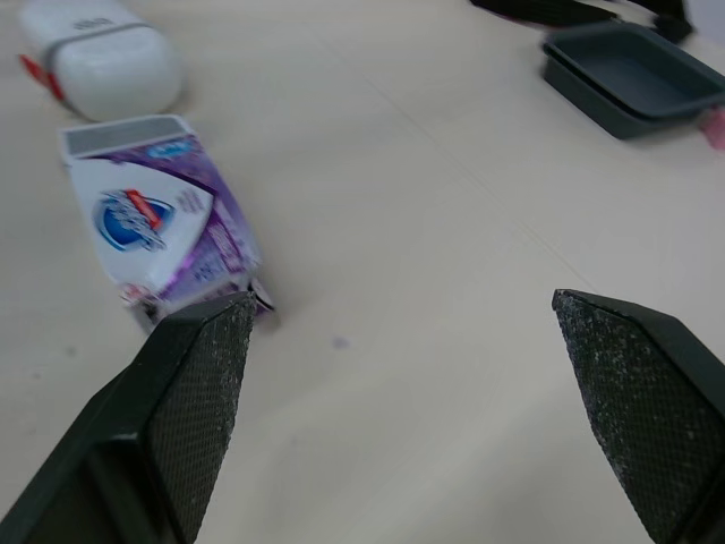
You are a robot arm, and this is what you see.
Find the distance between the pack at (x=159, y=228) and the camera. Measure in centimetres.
approx. 16.9 cm
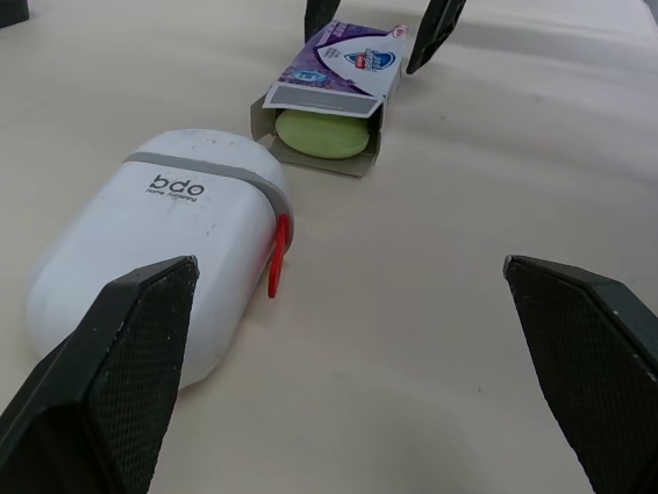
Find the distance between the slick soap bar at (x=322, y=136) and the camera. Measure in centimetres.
approx. 24.4 cm
